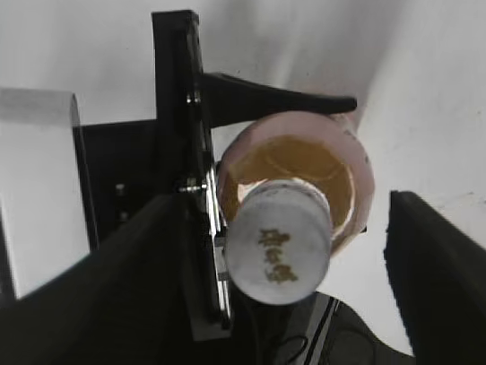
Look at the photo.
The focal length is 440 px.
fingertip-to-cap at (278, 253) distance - 0.4 inches
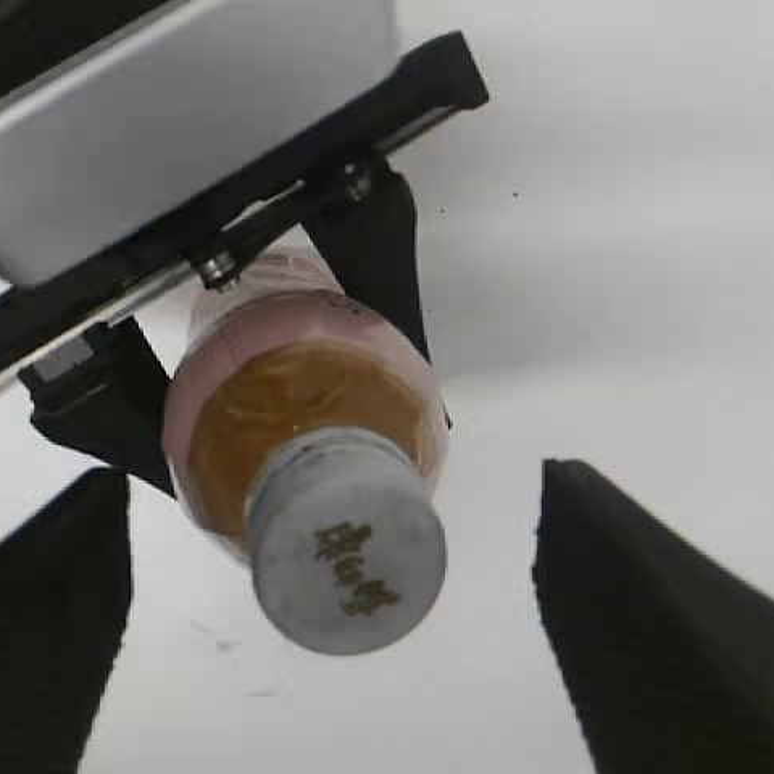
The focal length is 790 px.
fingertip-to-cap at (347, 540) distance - 0.4 inches
